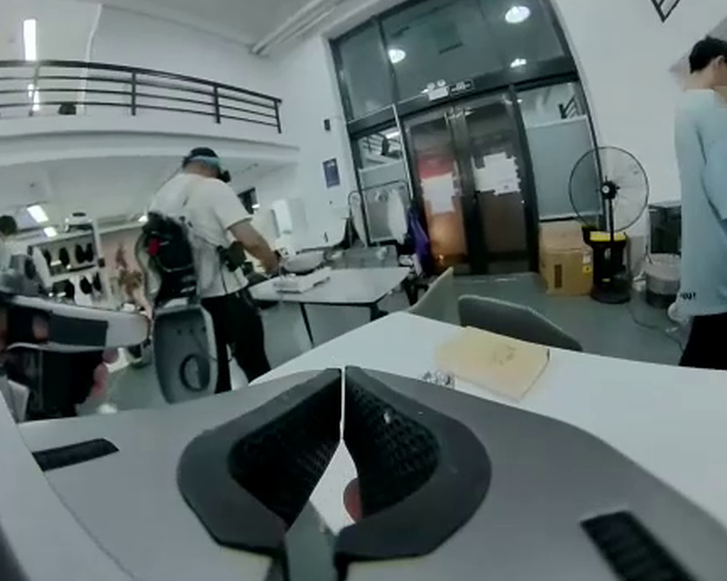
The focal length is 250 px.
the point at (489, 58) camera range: 243.1 cm
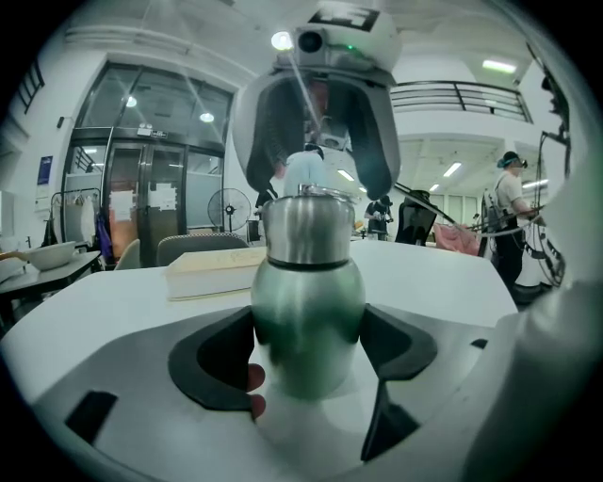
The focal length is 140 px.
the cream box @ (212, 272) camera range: 19.3 cm
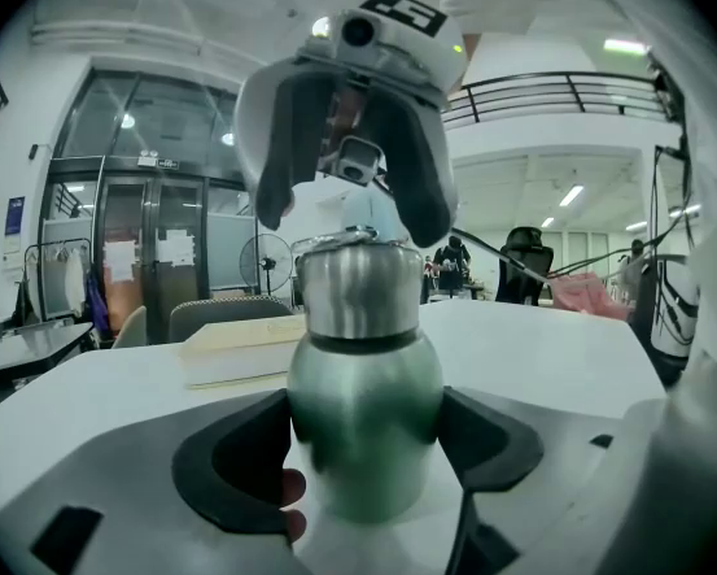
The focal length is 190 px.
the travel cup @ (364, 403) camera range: 6.3 cm
